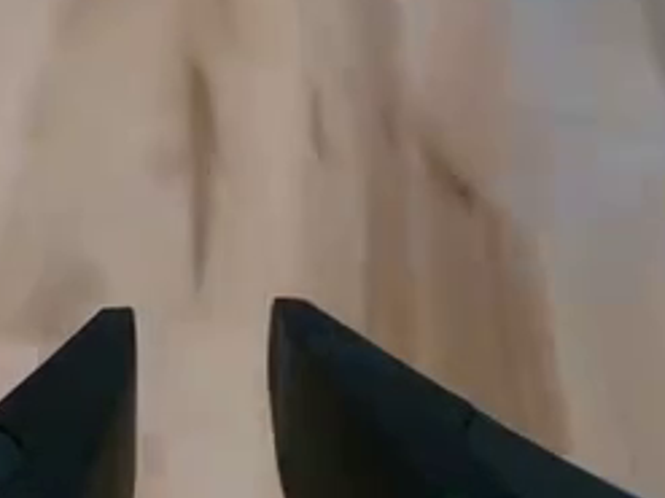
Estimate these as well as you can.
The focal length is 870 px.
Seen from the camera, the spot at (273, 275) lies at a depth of 10.7 inches.
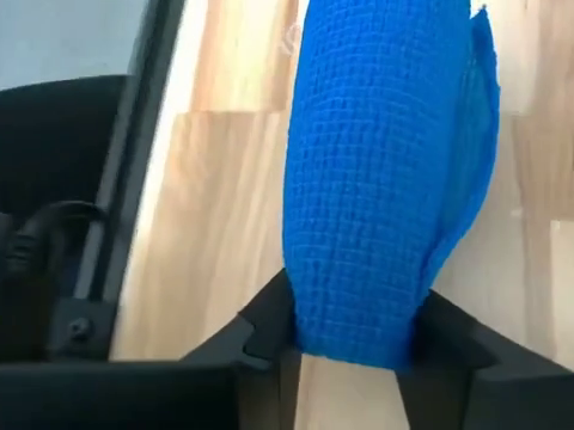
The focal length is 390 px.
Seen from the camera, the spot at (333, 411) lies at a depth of 4.5 inches.
